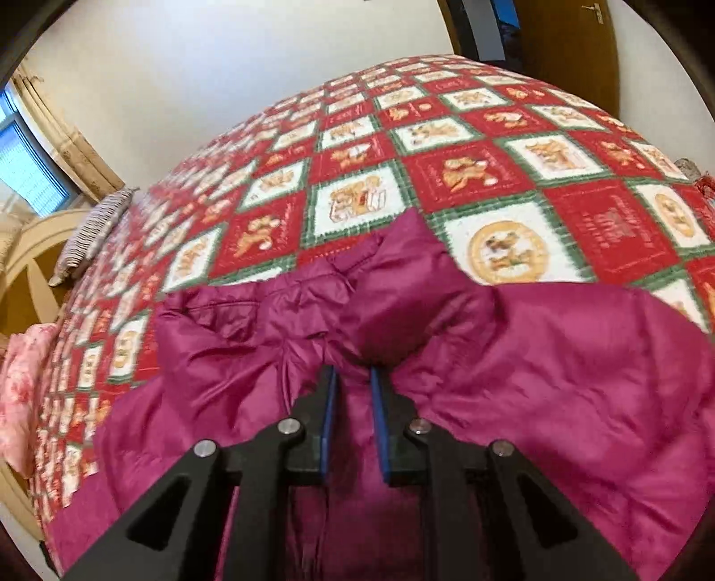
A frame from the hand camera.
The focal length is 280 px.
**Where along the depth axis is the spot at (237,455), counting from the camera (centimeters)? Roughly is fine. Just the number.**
7

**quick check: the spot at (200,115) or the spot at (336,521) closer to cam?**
spot at (336,521)

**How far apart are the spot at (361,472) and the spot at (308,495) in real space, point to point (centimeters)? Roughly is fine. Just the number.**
2

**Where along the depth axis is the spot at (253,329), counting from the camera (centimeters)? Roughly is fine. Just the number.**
15

